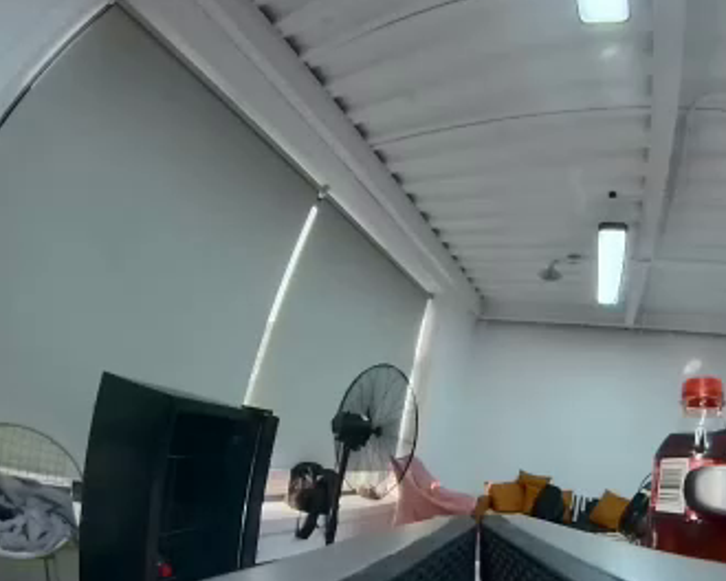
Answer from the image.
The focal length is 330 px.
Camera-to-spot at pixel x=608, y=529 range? about 2.11 m
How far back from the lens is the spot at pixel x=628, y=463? about 2.56 m
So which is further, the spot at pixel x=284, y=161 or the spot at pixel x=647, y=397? the spot at pixel x=647, y=397
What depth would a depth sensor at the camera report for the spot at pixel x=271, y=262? about 2.31 m
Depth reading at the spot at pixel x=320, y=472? about 2.25 m
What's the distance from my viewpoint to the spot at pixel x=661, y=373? about 2.77 m
